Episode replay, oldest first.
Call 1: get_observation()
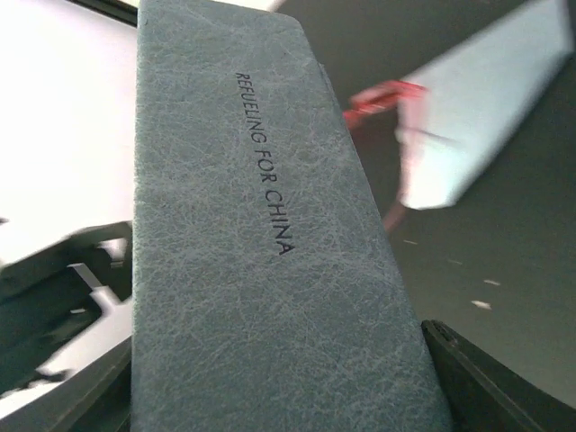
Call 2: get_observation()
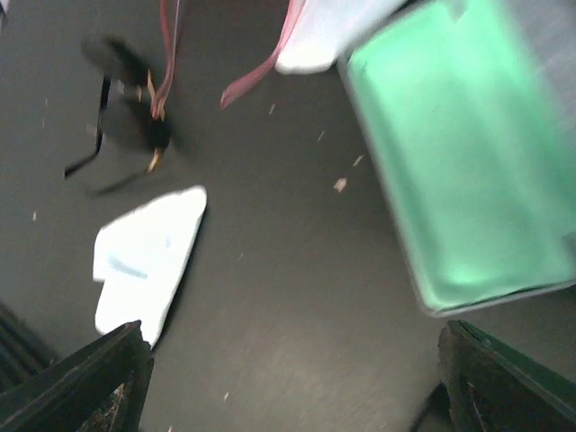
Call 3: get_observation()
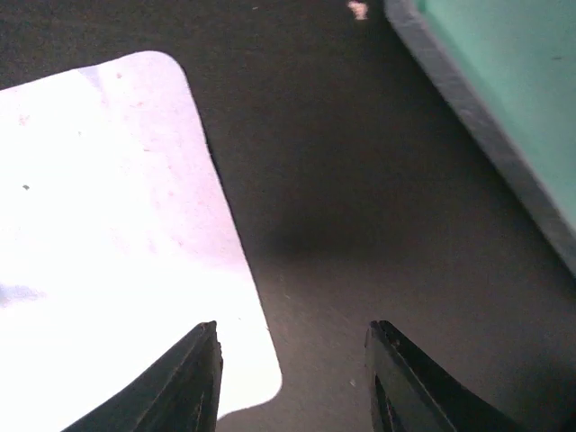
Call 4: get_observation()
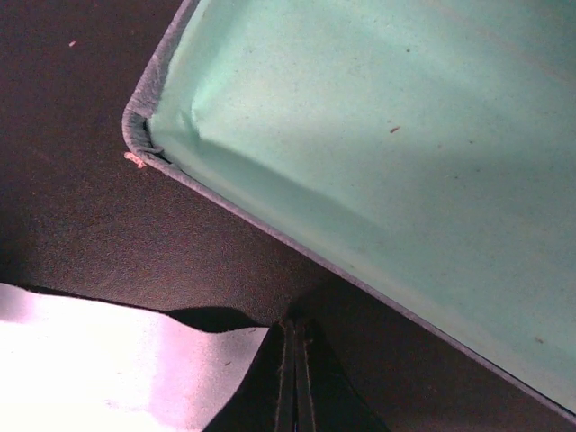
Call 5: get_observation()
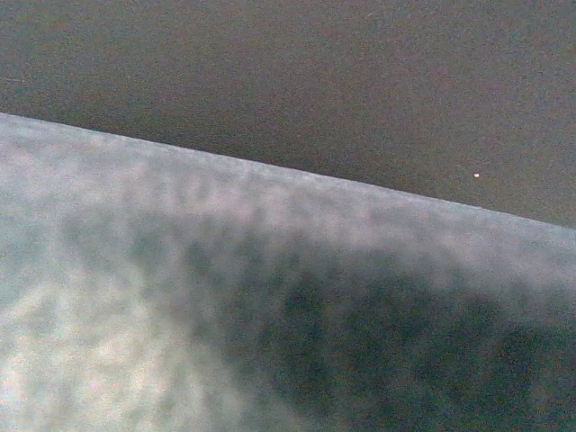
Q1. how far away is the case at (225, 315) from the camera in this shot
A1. ~57 mm

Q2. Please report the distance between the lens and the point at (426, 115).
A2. ~92 mm

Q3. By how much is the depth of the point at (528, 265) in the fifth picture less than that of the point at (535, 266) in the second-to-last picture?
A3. 29 mm

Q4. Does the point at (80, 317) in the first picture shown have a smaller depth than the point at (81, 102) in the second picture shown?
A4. Yes

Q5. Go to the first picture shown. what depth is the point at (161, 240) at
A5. ~84 mm

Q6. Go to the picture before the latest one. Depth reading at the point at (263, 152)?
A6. ~94 mm

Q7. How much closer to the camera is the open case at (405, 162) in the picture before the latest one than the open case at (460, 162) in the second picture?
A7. 96 mm

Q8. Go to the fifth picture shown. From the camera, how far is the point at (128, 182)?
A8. ~64 mm

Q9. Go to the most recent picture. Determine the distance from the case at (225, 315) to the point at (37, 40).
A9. ~95 mm

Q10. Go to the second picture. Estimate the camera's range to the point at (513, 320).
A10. ~167 mm

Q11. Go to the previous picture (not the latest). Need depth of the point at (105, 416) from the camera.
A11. ~104 mm

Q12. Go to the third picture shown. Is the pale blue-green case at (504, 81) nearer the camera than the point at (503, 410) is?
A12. Yes

